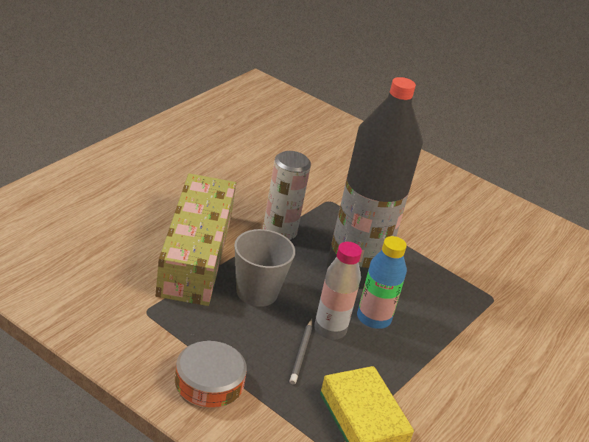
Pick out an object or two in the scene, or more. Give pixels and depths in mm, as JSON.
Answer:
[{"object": "bottle", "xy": [379, 176], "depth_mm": 1176}]

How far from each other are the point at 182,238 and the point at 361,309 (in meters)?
0.262

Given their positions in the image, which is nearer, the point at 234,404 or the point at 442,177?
the point at 234,404

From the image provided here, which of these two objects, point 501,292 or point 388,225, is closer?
point 388,225

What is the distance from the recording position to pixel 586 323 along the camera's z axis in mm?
1309

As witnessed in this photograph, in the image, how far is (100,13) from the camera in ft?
13.176

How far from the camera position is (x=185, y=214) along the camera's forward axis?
125.3 cm

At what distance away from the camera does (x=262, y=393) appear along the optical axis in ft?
3.602

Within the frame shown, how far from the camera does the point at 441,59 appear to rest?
420.3 cm

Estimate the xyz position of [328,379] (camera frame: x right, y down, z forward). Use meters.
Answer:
(0.042, 0.192, 1.089)

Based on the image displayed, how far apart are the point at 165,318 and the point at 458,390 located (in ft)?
1.289

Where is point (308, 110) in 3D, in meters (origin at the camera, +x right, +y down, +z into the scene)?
(0.026, -0.208, 1.689)

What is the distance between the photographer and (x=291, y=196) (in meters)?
1.296

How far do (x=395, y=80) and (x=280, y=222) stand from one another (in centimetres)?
29.6

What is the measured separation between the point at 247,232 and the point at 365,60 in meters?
2.959

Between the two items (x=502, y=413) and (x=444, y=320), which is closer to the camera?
(x=502, y=413)

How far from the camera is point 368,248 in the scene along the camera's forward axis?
4.088 feet

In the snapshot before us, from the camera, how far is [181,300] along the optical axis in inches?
47.51
